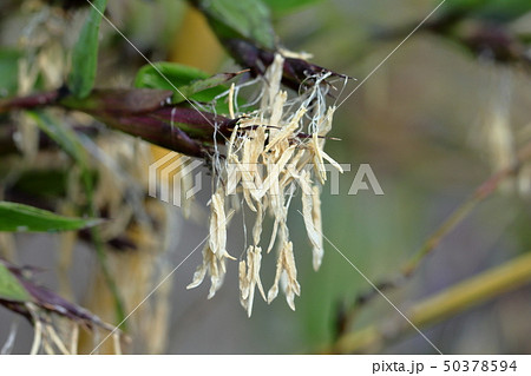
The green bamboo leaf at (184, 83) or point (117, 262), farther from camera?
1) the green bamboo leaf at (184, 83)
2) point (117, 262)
2
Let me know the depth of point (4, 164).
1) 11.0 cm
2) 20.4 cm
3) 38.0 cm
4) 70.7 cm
2
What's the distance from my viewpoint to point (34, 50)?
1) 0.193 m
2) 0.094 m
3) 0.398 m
1
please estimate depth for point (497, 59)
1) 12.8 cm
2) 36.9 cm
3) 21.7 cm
3
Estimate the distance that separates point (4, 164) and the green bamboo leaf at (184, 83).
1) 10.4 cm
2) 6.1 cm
2
